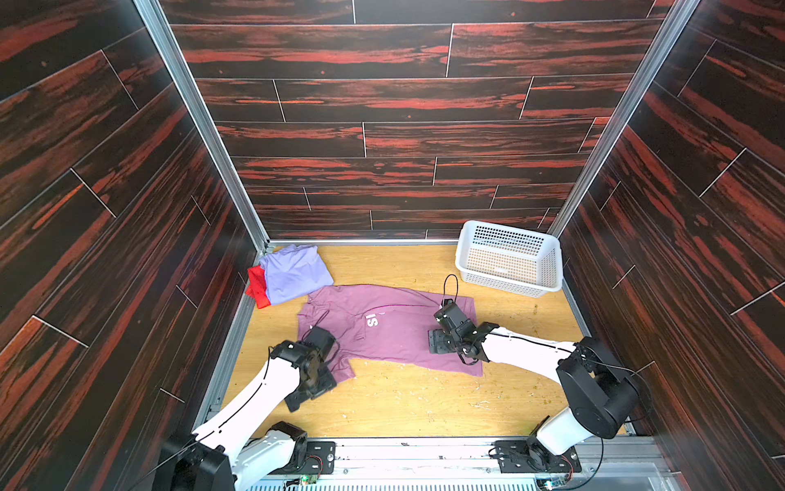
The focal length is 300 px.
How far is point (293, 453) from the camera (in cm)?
64.5
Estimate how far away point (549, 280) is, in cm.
103.0
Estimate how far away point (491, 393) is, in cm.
85.9
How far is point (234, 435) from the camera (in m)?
0.435
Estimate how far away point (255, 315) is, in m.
1.027
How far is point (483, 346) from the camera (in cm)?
62.8
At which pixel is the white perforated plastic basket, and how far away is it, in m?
(516, 260), 1.159 m
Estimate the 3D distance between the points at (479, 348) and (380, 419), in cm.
36.6
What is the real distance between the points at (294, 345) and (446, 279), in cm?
37.8
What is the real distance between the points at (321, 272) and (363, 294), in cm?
17.4
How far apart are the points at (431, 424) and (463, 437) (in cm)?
9.0
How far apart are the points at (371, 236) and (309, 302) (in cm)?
38.7
